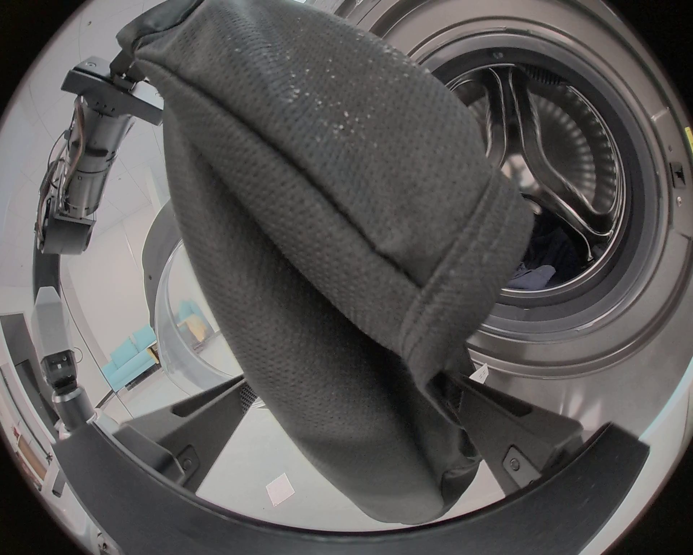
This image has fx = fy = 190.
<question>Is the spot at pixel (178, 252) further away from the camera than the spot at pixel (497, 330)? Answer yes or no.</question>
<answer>Yes</answer>
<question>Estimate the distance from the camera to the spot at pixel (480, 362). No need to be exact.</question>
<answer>~0.23 metres</answer>
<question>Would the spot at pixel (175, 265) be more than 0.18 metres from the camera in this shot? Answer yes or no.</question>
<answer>Yes</answer>
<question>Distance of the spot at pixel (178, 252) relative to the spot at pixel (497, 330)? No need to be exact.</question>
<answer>~0.48 metres</answer>
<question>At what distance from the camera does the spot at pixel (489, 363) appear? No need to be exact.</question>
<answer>~0.22 metres</answer>
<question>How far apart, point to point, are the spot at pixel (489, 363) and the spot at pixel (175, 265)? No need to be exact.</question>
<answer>~0.52 metres</answer>
